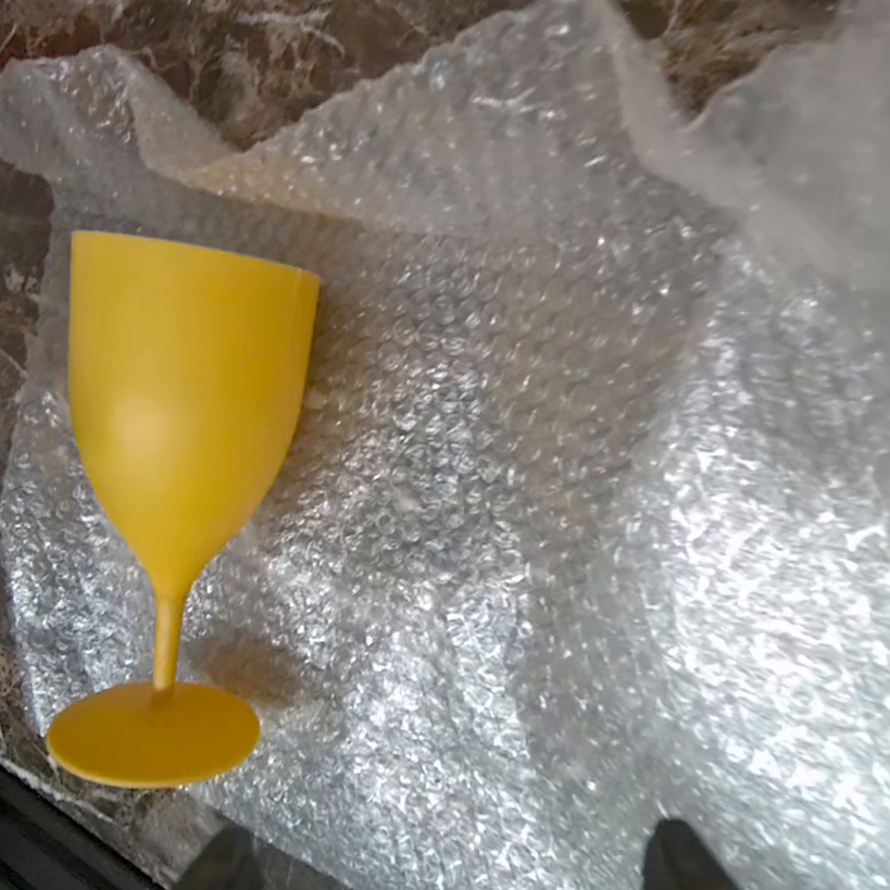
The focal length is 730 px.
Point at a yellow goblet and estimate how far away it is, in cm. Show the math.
Location: (189, 323)
Edge pixels: (126, 786), (198, 246)
Apparent size = √((198 - 126)² + (786 - 246)²) = 545 px
Physical size ≈ 16.6 cm
Distance from the camera = focal length · physical size / apparent size = 730 · 16.6 / 545 = 22.2 cm
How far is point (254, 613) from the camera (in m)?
0.306
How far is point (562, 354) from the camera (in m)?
0.246
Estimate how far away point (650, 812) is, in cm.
23.2
